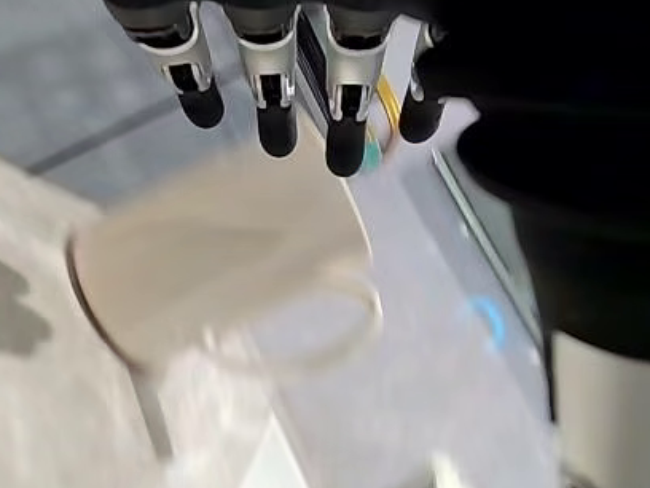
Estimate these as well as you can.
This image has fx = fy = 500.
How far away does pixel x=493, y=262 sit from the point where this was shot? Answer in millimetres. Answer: 582mm
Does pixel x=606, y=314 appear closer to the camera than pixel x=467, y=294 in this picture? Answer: yep
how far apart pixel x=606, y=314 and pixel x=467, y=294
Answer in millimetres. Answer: 519mm
